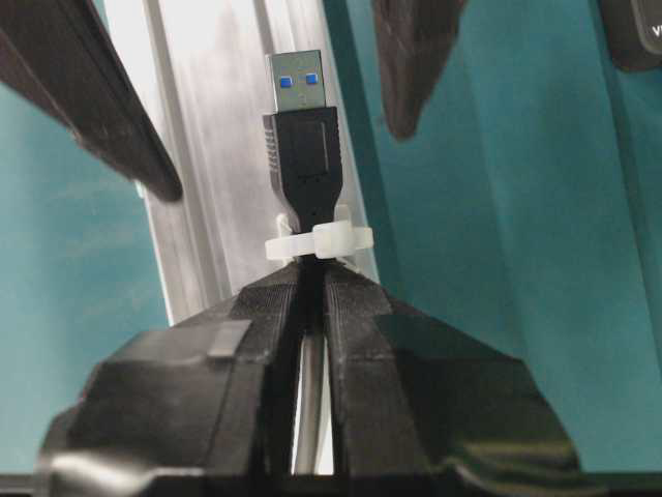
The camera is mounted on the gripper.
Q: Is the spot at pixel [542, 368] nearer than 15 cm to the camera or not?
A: no
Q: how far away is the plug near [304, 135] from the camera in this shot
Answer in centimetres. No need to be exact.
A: Estimated at 15 cm.
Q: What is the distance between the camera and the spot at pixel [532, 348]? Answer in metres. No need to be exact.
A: 0.21 m.
